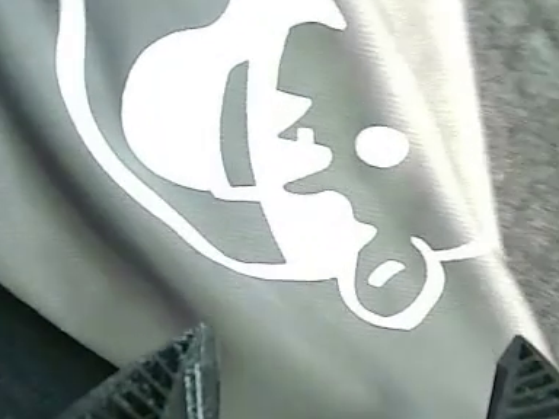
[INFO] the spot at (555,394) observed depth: 92 millimetres
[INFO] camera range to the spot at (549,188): 200 millimetres
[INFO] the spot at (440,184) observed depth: 202 millimetres
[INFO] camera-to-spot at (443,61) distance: 199 millimetres
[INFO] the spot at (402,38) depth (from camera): 196 millimetres
